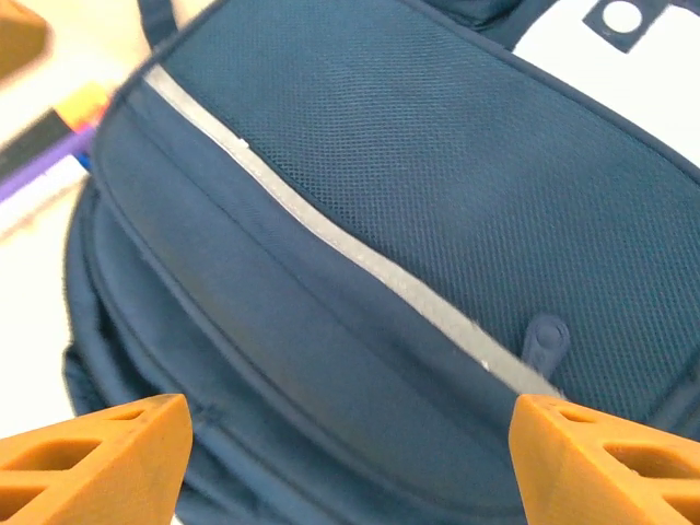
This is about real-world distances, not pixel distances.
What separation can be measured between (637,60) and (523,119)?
0.06m

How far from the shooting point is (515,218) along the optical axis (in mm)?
160

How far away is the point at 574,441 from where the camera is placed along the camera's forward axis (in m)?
0.07

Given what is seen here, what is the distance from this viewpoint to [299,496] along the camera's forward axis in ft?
0.51

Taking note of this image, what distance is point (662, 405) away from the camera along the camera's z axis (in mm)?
137

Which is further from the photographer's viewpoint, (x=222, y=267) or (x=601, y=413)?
(x=222, y=267)

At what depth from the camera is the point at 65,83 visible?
31.7 cm

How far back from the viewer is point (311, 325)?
0.16 meters

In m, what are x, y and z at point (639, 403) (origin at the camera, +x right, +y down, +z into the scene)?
(0.094, 0.046, 0.138)

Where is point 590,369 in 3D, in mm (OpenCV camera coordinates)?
(81, 36, 142)

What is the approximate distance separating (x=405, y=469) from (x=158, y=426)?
0.10 m

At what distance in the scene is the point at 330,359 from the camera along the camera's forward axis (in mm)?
158

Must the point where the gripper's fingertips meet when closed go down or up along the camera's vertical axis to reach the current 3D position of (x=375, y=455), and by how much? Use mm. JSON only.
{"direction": "down", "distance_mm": 34}

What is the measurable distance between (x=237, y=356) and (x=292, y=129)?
0.09m

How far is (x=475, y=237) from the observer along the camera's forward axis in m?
0.16

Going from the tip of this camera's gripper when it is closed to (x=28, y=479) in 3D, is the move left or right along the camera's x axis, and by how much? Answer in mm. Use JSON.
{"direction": "left", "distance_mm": 46}

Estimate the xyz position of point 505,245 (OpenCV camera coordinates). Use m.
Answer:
(0.058, -0.005, 0.157)

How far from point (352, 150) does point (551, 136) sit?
77 mm

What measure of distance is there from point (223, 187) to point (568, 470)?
0.15 metres

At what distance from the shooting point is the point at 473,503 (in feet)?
0.47

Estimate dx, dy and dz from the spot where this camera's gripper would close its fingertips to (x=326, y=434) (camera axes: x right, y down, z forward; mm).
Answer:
(-8, 28, 59)

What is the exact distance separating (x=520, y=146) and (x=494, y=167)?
13 millimetres

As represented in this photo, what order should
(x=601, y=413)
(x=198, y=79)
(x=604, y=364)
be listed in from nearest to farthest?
(x=601, y=413) → (x=604, y=364) → (x=198, y=79)

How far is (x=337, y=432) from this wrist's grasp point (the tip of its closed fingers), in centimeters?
6.5

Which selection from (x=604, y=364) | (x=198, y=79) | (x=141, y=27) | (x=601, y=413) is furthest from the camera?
(x=141, y=27)

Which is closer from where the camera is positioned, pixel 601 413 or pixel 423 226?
pixel 601 413

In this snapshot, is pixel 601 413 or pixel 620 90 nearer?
pixel 601 413
